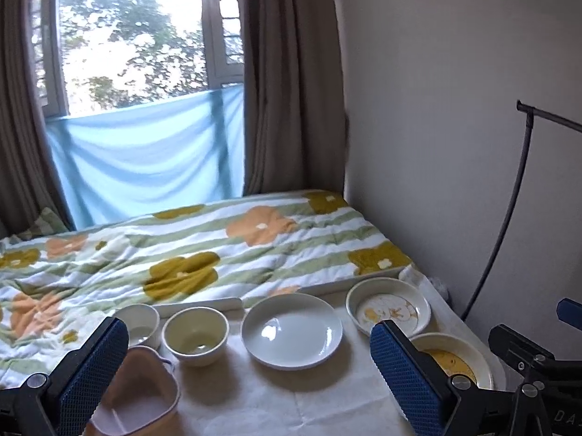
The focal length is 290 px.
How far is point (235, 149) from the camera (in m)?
1.627
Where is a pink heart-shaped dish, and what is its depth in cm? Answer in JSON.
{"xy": [138, 401], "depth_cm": 39.6}
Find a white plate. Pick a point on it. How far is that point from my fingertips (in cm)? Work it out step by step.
Where the fingertips would meet: pixel (249, 314), depth ~ 13.1 cm
White plate: pixel (291, 330), depth ~ 52.3 cm
Ahead = object depth - fingertip depth = 52.3 - 13.1 = 39.2 cm
Right of the fingertips ~ 7.8 cm
Down from the fingertips ~ 13.7 cm
Straight-line distance = sqrt(ahead**2 + right**2 + down**2) = sqrt(39.2**2 + 7.8**2 + 13.7**2) = 42.3 cm
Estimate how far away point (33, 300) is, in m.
0.868
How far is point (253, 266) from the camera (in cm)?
100.2
